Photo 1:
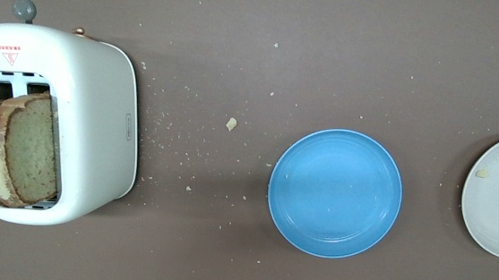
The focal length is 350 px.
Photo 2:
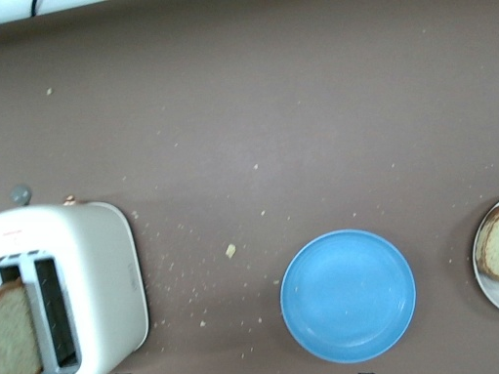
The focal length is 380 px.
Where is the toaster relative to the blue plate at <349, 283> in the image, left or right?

left

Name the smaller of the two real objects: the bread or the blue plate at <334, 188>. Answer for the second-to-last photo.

bread

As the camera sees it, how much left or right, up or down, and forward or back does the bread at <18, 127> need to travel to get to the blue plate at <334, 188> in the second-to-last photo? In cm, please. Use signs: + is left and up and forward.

(-33.6, -6.8, 21.0)

